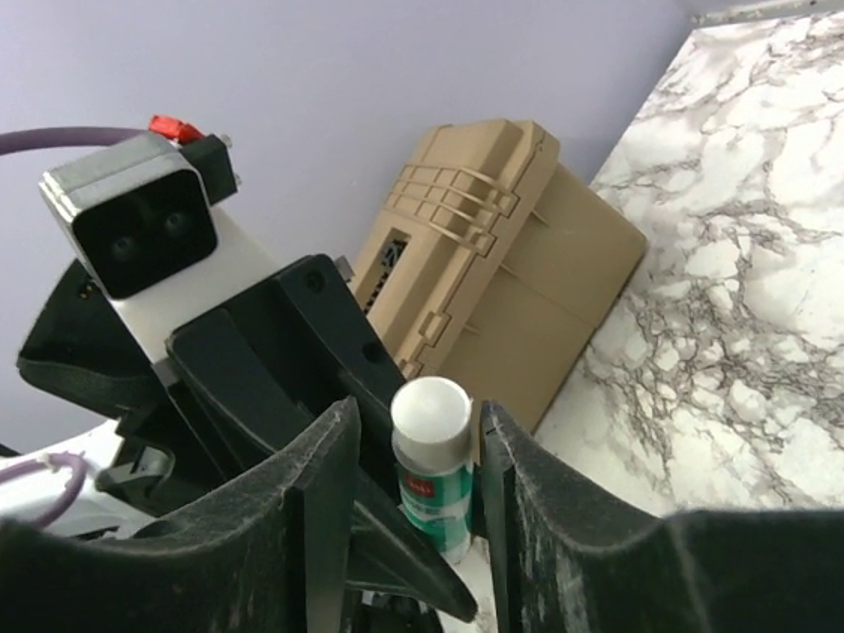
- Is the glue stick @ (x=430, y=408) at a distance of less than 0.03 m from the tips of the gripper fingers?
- yes
